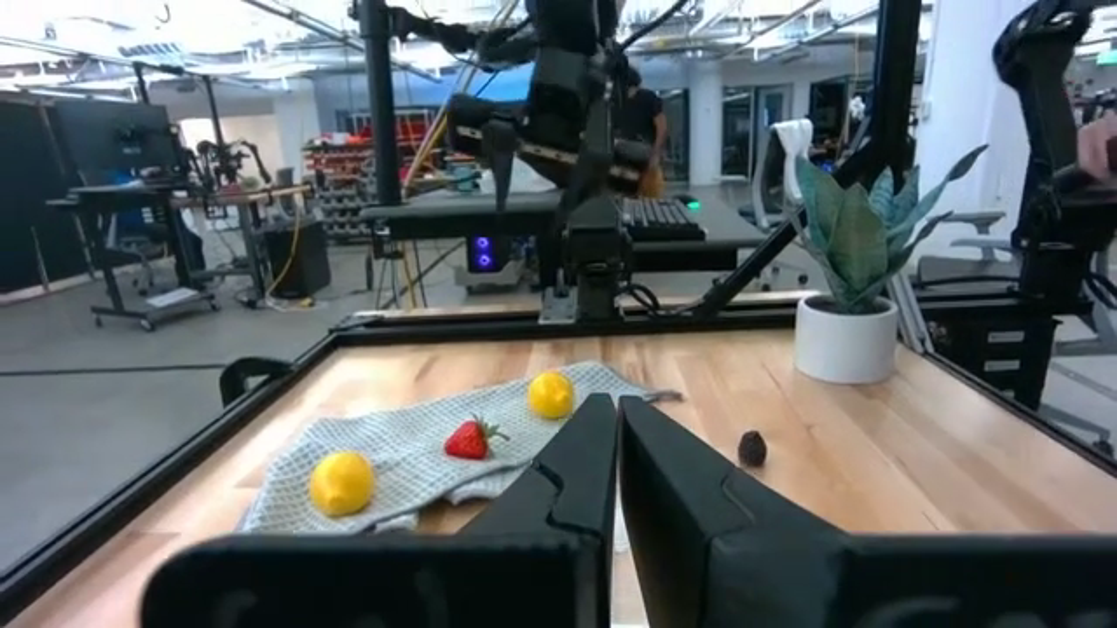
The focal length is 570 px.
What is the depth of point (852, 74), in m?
4.258
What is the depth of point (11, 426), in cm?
234.4
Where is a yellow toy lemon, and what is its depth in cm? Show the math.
Pixel: (342, 482)
Endpoints: (309, 484), (374, 484)
Apparent size = 374 - 309 = 65 px
Physical size ≈ 4.5 cm
Depth = focal length · physical size / apparent size = 570 · 4.5 / 65 = 39.5 cm
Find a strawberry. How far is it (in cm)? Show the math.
Pixel: (466, 443)
Endpoints: (455, 456), (490, 426)
Apparent size = √((490 - 455)² + (456 - 426)²) = 46 px
Physical size ≈ 3.9 cm
Depth = focal length · physical size / apparent size = 570 · 3.9 / 46 = 48.3 cm
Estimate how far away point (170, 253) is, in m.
3.862
